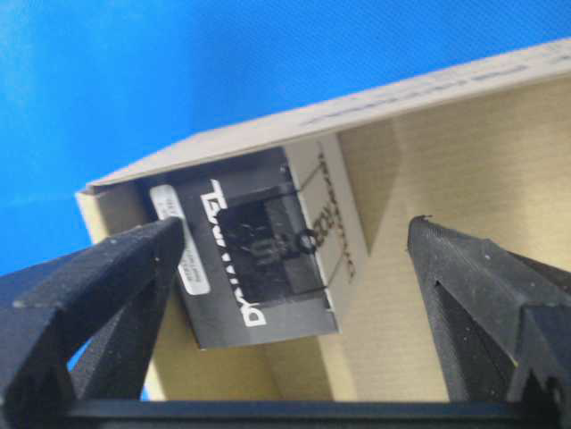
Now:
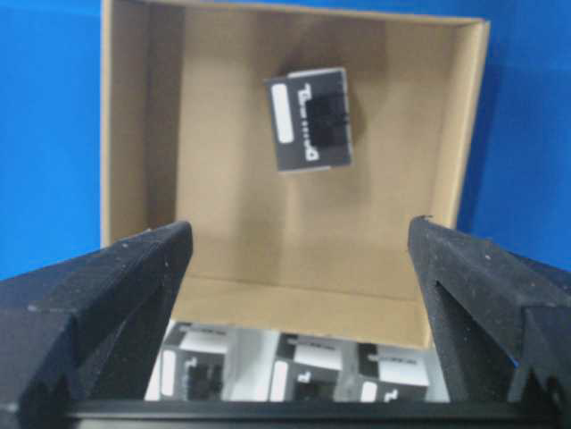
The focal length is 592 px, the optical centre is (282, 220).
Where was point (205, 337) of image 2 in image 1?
out of view
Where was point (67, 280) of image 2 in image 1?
on the gripper
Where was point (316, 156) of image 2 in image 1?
out of view
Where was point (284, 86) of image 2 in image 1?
hidden
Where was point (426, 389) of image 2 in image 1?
out of view
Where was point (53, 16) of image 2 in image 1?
[53, 220]
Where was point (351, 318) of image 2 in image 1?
out of view
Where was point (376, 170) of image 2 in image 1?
out of view
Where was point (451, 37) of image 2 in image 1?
out of view
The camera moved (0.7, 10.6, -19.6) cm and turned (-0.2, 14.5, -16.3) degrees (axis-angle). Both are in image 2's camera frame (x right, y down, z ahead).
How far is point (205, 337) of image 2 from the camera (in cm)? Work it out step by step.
Match in image 1: out of view, so can't triangulate
Estimated depth ≈ 42.6 cm
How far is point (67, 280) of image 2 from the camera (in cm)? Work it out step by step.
Match in image 1: it moves with the camera, so can't triangulate
Estimated depth ≈ 10.5 cm
